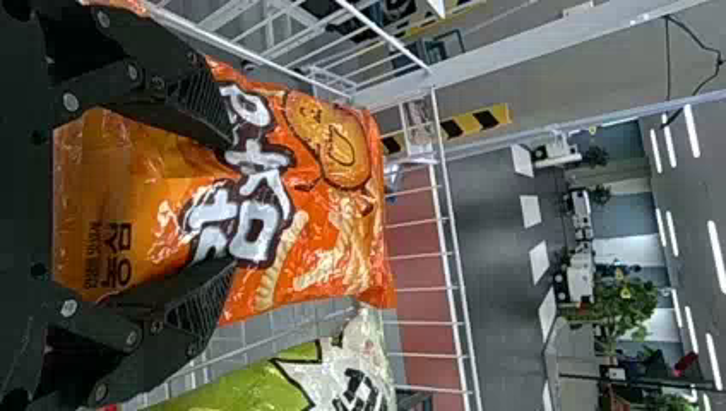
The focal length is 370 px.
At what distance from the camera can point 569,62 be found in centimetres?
167.8

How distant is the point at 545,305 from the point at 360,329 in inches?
274.38

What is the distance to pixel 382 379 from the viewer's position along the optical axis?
0.919ft

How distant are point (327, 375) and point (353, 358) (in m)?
0.032

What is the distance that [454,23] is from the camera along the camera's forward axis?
6.429 feet

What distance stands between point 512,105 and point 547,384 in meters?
5.203

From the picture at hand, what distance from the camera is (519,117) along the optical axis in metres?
1.851

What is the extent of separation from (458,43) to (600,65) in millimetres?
632

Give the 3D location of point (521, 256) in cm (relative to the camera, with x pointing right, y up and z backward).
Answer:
(240.0, -79.0, -561.3)

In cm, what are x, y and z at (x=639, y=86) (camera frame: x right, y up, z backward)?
(117.7, 50.1, -156.3)

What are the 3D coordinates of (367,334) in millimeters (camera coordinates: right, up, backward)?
(3, -103, -292)

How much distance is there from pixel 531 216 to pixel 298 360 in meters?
6.940

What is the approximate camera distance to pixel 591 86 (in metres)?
1.655

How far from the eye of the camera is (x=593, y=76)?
1.641 meters

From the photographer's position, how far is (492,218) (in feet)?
15.571

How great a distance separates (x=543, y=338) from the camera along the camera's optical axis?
19.045 feet

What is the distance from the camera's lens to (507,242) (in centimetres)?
512.5
